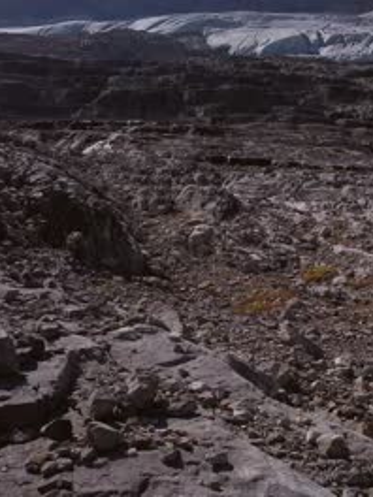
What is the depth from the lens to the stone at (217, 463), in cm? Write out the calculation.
Edges: (206, 461), (230, 461)
Real size across the line of sight: about 8.9 cm
Size in pixels = 230 - 206 = 24 px
Focal length: about 980 px
Distance = focal length * real size / size in pixels = 980 * 8.9 / 24 = 363.4 cm
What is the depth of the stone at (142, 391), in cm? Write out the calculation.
Edges: (141, 373), (141, 410)
Real size across the line of sight: about 15.2 cm
Size in pixels = 410 - 373 = 37 px
Distance = focal length * real size / size in pixels = 980 * 15.2 / 37 = 402.6 cm
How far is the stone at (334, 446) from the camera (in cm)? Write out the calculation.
Edges: (316, 446), (348, 446)
Real size across the line of sight: about 13.1 cm
Size in pixels = 348 - 316 = 32 px
Distance = focal length * real size / size in pixels = 980 * 13.1 / 32 = 401.2 cm
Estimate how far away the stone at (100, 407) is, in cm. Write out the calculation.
Edges: (86, 405), (118, 405)
Real size across the line of sight: about 12.6 cm
Size in pixels = 118 - 86 = 32 px
Distance = focal length * real size / size in pixels = 980 * 12.6 / 32 = 385.9 cm
